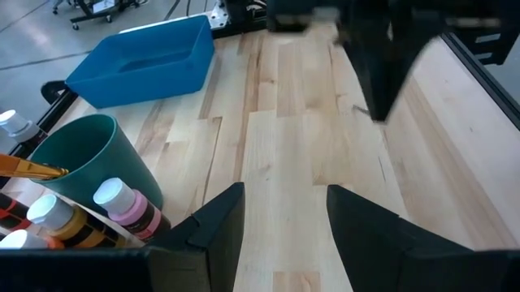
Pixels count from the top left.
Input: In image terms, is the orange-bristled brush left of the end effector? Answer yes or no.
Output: Yes.
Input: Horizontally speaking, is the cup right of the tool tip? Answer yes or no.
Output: No.
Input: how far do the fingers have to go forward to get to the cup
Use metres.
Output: Roughly 0.17 m.
